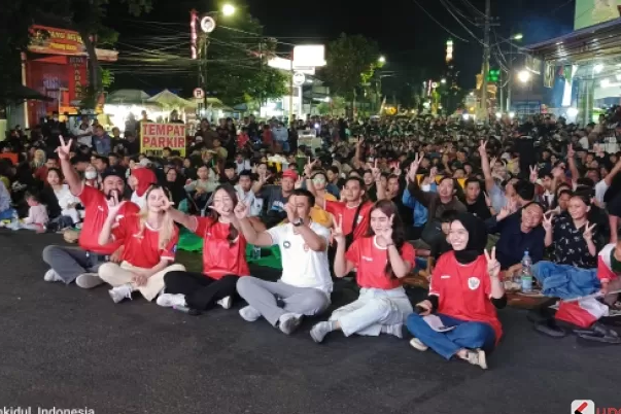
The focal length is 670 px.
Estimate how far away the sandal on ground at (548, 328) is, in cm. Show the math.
Edge pixels: (534, 322), (566, 334)
Real size ≈ 31.4 cm
Size in the image = sqrt((566 - 534)^2 + (334 - 322)^2) = 34 px
Depth = focal length * real size / size in the image = 670 * 31.4 / 34 = 618.8 cm
